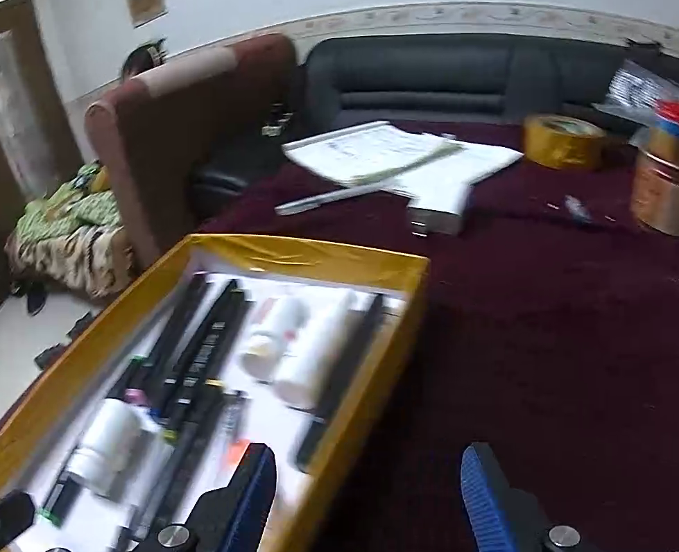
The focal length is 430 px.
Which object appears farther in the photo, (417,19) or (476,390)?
(417,19)

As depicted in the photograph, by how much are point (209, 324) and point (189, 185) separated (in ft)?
4.073

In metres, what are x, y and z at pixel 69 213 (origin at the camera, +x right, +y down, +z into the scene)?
(-1.322, -0.360, 1.786)

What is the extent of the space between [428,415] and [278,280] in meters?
0.187

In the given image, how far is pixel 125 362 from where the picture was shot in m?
0.321

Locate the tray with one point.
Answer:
(361, 377)

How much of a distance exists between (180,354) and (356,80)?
1.472m

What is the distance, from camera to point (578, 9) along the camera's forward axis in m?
1.181

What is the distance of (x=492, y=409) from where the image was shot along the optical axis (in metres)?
0.233

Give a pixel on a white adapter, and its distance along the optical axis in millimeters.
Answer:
(441, 204), 399 millimeters

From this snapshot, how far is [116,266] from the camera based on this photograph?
1.523 metres

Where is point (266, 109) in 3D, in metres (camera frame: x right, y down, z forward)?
(-0.305, -0.703, 1.674)

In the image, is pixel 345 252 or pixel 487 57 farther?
pixel 487 57

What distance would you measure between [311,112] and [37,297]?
1884 mm

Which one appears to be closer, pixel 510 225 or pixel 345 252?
pixel 345 252

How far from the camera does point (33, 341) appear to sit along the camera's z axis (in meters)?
1.814

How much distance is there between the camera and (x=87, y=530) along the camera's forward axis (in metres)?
0.197

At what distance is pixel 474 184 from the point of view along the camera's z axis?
1.582 feet

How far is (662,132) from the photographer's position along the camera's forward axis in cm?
31.7
